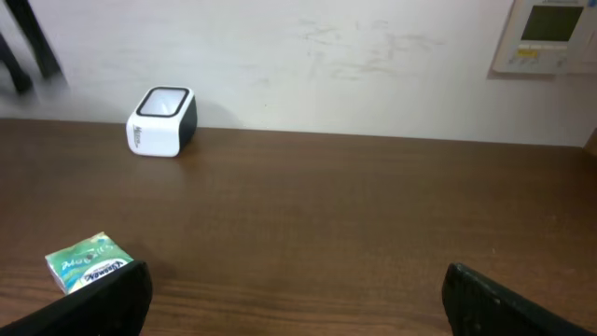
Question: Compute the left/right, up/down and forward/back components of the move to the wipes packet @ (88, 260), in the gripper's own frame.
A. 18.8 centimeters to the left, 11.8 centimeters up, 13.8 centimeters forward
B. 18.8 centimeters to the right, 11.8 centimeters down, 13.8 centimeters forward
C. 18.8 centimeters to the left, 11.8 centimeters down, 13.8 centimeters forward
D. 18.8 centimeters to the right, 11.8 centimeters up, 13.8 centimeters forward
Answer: C

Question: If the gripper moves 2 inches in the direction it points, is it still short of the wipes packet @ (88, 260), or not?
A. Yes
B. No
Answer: A

